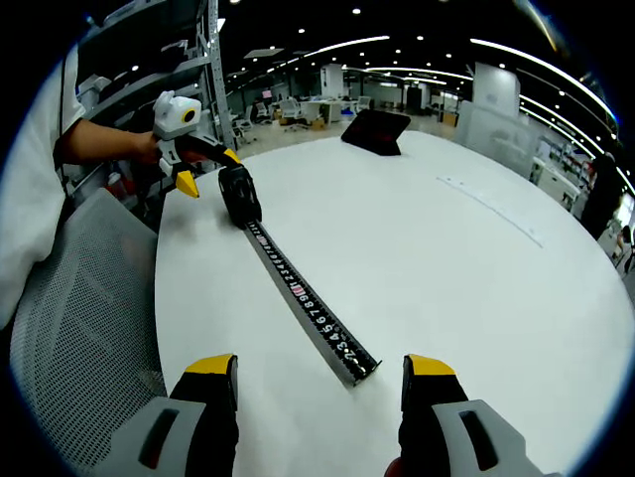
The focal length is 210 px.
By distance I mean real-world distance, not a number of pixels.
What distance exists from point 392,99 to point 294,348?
6.40m

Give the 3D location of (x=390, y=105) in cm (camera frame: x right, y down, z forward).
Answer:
(192.5, -404.0, 454.7)

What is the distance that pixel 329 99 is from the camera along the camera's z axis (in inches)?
161.90

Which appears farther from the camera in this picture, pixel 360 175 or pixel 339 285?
pixel 360 175

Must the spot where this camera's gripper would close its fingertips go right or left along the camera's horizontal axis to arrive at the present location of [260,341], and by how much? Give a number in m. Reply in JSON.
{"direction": "left", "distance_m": 0.059}

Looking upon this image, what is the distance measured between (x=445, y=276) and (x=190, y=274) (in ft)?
1.04

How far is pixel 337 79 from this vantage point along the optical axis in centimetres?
417.0

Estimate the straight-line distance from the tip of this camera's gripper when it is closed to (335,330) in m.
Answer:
0.04

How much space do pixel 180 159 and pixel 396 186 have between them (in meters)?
0.39

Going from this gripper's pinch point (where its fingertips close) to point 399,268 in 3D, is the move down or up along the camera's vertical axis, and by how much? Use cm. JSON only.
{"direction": "up", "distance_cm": 4.2}

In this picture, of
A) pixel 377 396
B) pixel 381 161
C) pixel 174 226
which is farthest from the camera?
pixel 381 161

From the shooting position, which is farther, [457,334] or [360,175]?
[360,175]

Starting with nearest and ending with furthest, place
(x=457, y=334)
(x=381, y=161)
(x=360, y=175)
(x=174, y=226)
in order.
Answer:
(x=457, y=334) → (x=174, y=226) → (x=360, y=175) → (x=381, y=161)

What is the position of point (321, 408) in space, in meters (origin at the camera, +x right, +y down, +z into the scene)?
(0.001, 0.121, 0.130)

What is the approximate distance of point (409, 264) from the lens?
23.2 centimetres

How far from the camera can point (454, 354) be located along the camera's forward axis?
0.15m

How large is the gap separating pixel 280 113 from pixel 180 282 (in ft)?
17.20

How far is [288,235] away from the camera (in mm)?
280

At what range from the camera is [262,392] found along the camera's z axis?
0.14 meters

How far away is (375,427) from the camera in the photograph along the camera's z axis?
0.375 feet

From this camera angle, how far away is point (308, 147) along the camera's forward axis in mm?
579

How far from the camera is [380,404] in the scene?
128mm

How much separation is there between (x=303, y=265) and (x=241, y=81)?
6282mm

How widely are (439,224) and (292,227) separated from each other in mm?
224

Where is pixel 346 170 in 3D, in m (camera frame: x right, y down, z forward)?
(0.056, -0.177, 0.430)

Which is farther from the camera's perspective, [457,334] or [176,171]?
[176,171]

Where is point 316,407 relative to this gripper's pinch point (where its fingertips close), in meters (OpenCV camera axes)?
(-0.008, 0.059, 0.005)
